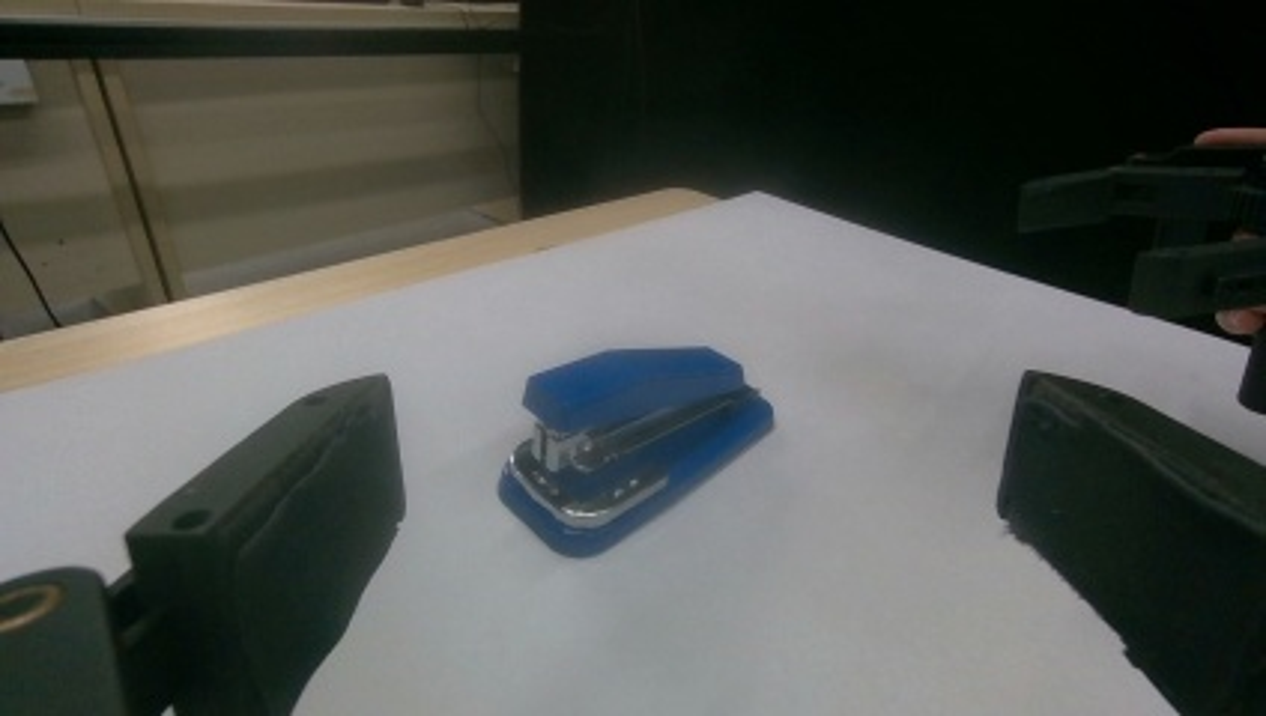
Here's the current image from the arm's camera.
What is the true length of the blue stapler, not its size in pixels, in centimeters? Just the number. 11.4
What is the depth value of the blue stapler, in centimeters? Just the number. 26.2
